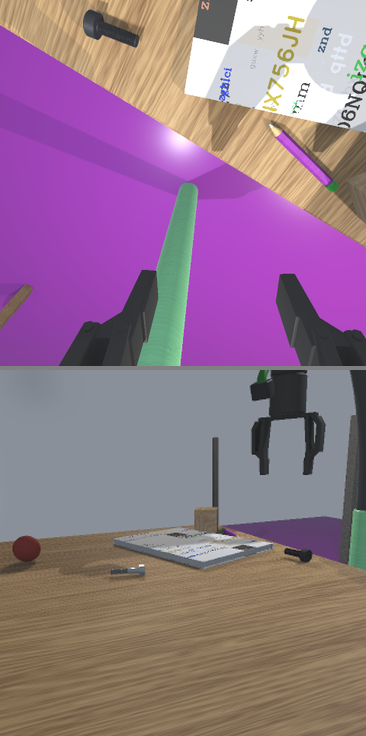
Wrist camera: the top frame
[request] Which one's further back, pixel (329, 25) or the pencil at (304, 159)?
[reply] The pencil at (304, 159).
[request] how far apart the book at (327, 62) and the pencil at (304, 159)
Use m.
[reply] Roughly 0.08 meters.
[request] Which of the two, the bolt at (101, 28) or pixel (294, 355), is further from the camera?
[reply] Pixel (294, 355).
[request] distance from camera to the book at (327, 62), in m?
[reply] Roughly 0.19 meters.
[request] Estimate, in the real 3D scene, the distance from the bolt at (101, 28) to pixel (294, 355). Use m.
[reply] Roughly 1.94 meters.
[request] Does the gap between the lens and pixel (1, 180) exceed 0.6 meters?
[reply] Yes.
